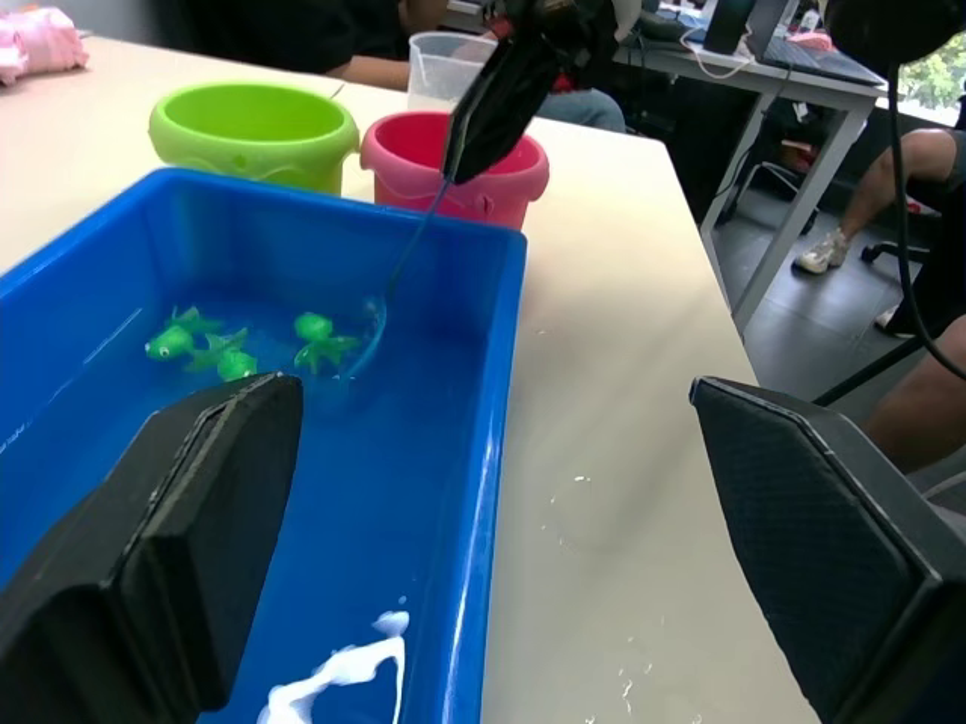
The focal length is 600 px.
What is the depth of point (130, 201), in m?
0.284
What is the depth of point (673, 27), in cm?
108.2
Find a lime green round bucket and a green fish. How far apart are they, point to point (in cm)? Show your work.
Lime green round bucket: pixel (299, 144), depth ~ 34.7 cm
Green fish: pixel (236, 362), depth ~ 29.9 cm
Difference in the image plane ~ 12.9 cm
Depth difference = 34.7 - 29.9 = 4.8 cm
Straight-line distance = sqrt(difference in the image plane**2 + depth difference**2) = sqrt(12.9**2 + 4.8**2) = 13.8 cm
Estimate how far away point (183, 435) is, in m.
0.069
